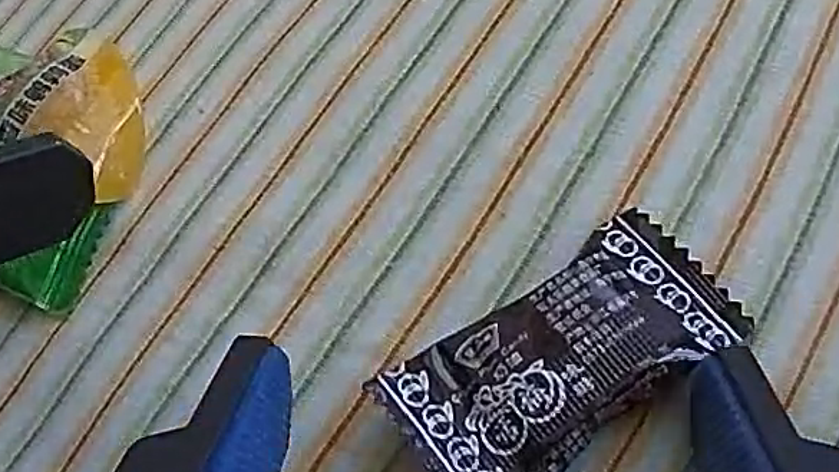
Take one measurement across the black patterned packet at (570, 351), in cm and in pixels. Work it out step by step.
True size ≈ 4.9 cm
Edges: (425, 462), (692, 259)
Apparent size = √((692 - 425)² + (462 - 259)²) = 335 px
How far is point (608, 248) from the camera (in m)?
0.130
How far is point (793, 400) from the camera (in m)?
0.117
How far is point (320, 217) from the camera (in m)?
0.147
